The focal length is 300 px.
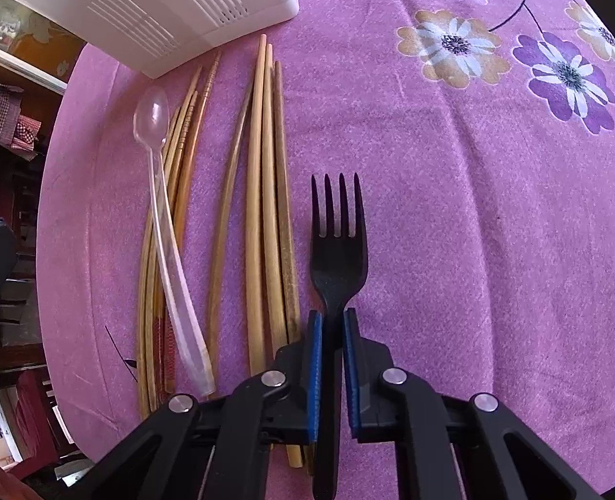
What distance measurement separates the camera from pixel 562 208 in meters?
0.099

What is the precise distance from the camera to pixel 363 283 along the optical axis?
12.4cm

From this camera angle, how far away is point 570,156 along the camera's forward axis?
0.320 ft

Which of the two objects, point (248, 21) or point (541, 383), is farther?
point (248, 21)

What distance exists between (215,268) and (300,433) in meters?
0.102

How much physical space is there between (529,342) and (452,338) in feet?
0.126

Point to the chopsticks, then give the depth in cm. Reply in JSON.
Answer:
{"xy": [254, 220], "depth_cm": 14.2}

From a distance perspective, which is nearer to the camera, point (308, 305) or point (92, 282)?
point (308, 305)

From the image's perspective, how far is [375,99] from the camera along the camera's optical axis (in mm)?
131

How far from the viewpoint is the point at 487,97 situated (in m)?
0.113

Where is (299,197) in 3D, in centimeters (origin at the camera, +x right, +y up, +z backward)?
(-0.4, 2.5, -14.0)

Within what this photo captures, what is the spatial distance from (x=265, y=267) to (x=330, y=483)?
0.103m

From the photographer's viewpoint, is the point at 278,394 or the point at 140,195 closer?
the point at 278,394

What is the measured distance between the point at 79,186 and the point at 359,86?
0.256 meters

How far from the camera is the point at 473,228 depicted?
0.114 m

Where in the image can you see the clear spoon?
(161, 201)

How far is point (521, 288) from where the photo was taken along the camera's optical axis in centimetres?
10.4

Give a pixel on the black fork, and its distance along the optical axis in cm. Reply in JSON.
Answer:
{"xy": [337, 240], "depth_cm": 12.9}

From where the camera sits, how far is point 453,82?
4.69 inches

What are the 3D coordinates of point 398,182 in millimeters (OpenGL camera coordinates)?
(40, 30, -126)
